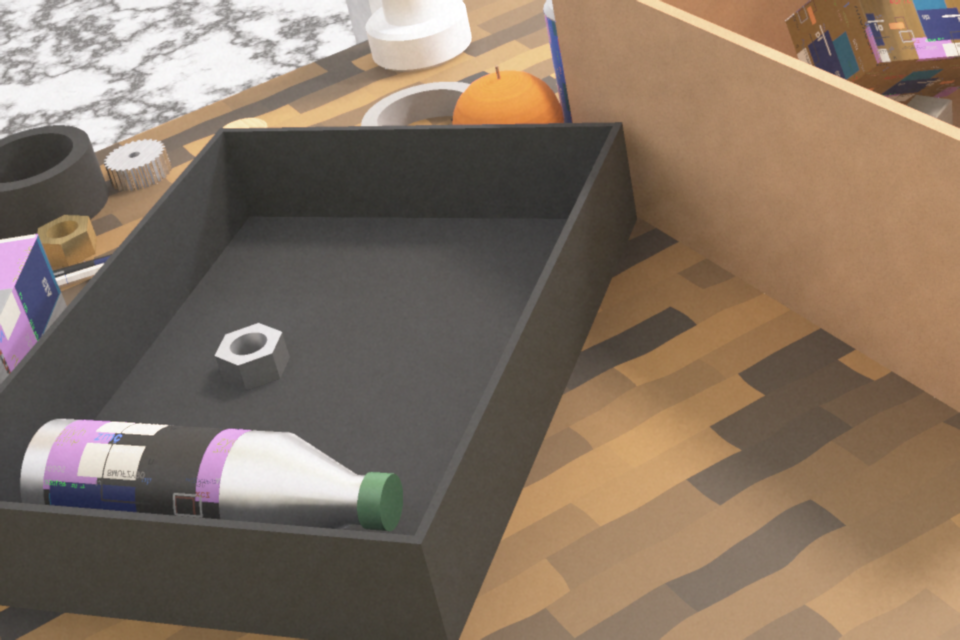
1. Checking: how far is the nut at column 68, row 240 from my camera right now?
117.4 centimetres
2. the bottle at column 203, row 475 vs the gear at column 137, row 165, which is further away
The gear
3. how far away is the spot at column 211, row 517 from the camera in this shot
83.9 centimetres
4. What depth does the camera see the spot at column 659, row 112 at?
100.6 centimetres
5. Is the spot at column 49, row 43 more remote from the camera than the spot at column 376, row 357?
Yep
